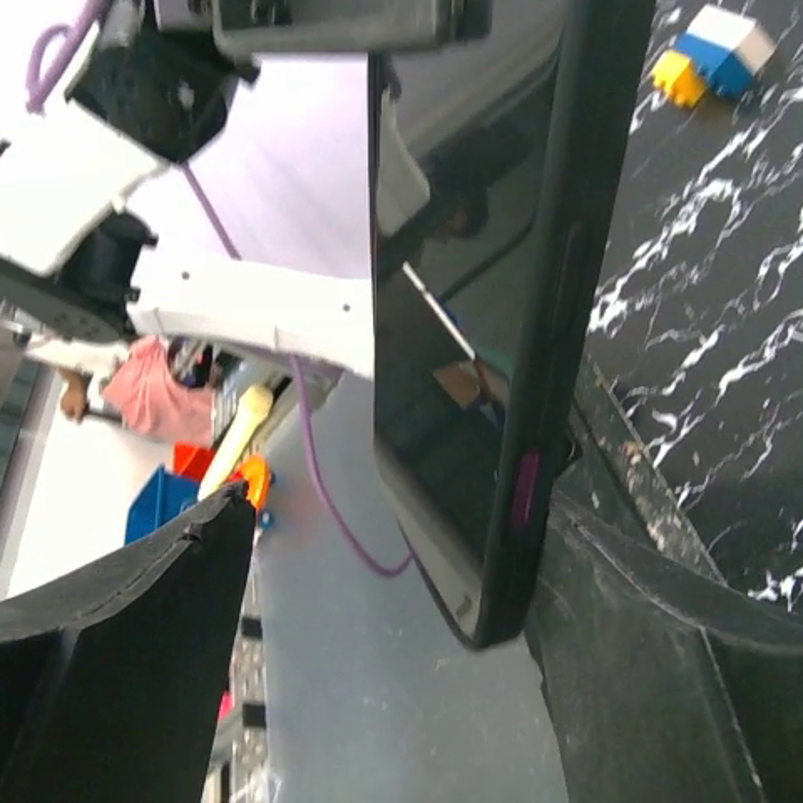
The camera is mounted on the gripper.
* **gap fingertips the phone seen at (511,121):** 8.4 centimeters
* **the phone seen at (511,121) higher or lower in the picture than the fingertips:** higher
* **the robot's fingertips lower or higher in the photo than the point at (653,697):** higher
